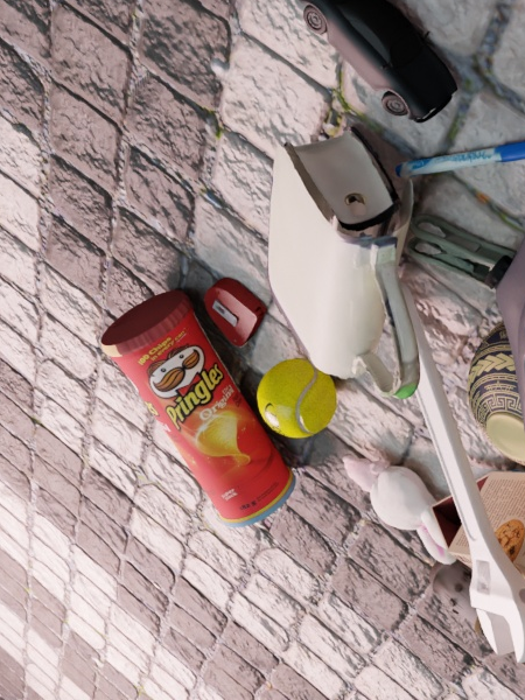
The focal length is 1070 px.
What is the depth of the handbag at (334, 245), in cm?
71.0
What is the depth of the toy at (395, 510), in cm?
91.3
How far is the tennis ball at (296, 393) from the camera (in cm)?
88.9
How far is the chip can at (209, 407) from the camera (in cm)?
97.7
